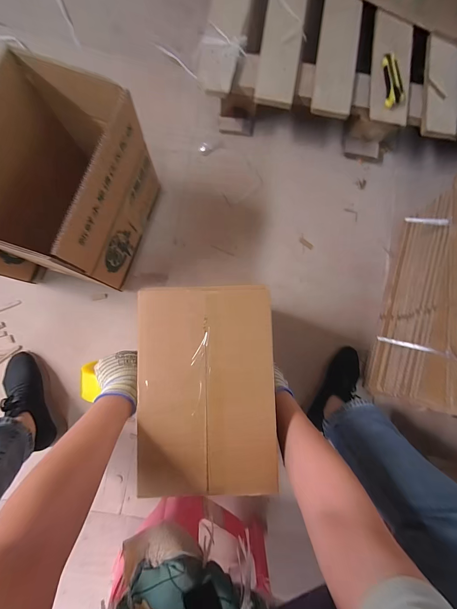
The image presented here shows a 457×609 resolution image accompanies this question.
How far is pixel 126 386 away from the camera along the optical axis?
1.335 feet

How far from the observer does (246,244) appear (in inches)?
27.51

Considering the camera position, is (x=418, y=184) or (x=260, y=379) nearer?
(x=260, y=379)

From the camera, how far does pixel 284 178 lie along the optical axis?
754 millimetres

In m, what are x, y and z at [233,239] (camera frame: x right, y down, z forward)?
(0.013, -0.175, 0.704)

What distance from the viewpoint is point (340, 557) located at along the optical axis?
25.4 centimetres

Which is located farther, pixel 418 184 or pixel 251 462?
pixel 418 184

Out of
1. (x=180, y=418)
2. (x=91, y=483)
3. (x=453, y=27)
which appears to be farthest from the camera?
(x=453, y=27)

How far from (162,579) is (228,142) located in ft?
3.12

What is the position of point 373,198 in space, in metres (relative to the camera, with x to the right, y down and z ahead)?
(0.443, -0.325, 0.797)

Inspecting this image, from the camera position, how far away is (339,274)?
29.99 inches

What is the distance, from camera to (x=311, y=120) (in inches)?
31.67

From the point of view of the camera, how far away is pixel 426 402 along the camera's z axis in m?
0.53

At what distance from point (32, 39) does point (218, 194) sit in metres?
0.69

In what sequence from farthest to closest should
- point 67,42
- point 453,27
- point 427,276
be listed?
1. point 67,42
2. point 453,27
3. point 427,276

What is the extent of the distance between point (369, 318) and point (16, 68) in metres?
0.91

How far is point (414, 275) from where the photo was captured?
0.65m

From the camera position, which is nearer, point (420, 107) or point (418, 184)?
point (420, 107)

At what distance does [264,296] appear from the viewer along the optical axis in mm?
394

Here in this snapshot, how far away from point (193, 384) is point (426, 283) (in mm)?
564

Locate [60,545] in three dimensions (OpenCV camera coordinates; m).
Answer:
(-0.160, 0.229, 0.249)

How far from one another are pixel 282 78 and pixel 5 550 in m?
0.94

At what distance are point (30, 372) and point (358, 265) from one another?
910mm
